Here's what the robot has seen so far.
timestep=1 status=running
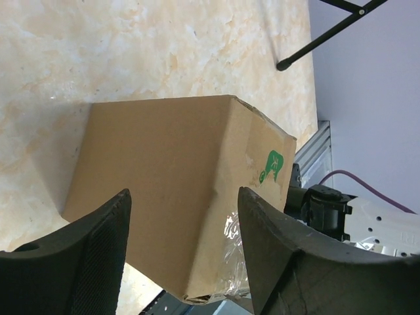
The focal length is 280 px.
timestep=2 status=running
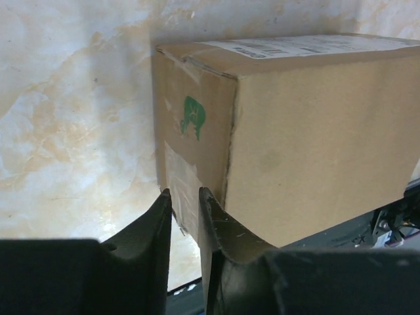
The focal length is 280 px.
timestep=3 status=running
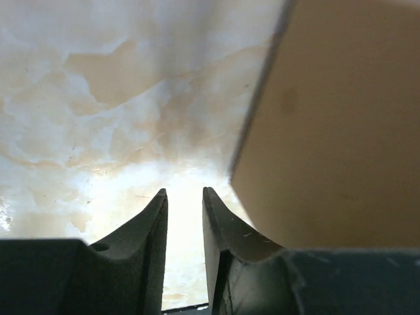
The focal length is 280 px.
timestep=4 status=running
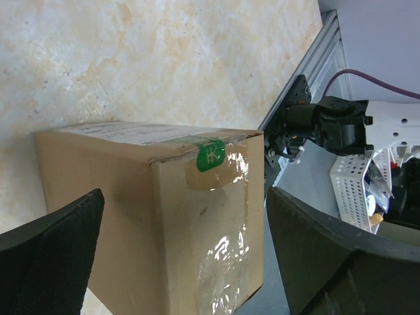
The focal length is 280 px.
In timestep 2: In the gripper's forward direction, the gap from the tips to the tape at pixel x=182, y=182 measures 3 cm.
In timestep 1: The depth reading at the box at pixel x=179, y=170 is 17 cm.
